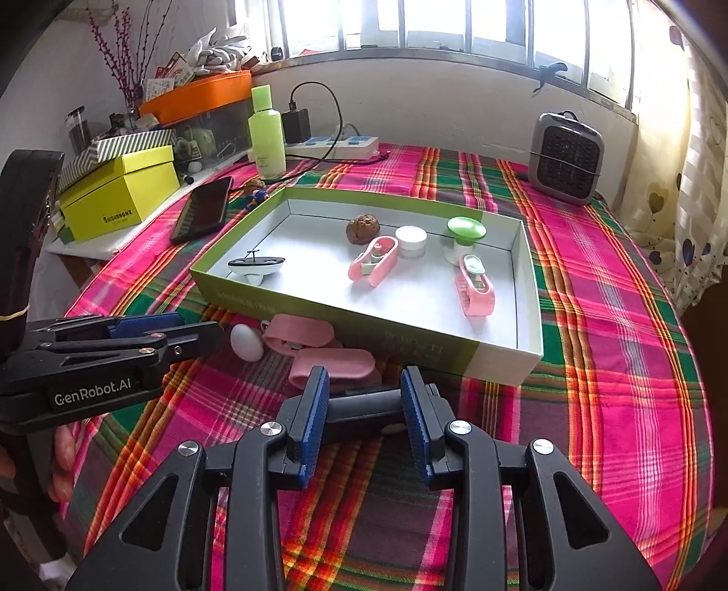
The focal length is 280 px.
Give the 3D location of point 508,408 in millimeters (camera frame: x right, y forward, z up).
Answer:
(85, 140, -60)

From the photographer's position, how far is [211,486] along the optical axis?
62mm

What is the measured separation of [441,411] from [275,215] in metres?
0.25

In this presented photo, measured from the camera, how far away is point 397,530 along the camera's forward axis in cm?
10.1

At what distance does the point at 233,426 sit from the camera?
14.1cm

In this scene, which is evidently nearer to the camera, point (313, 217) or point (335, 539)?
point (335, 539)

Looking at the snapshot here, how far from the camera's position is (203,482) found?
5.8 cm

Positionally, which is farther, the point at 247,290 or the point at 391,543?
the point at 247,290

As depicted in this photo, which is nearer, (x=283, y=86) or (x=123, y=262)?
(x=123, y=262)

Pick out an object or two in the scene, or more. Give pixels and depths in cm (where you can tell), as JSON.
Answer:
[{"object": "white egg", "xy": [247, 343], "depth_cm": 15.8}, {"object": "yellow box", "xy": [120, 195]}, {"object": "shallow green-walled box", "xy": [282, 309], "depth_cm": 16.9}, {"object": "grey heater", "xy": [566, 157], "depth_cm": 28.3}]

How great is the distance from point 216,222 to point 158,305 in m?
0.13

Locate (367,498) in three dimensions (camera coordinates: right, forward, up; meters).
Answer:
(0.003, 0.114, -0.094)

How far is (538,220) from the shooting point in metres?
0.28

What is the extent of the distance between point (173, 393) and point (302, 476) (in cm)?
14.3

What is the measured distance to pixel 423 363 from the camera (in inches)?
6.23

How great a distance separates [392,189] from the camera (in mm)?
327

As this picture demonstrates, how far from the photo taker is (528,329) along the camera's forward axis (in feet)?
0.50

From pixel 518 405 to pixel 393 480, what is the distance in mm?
84
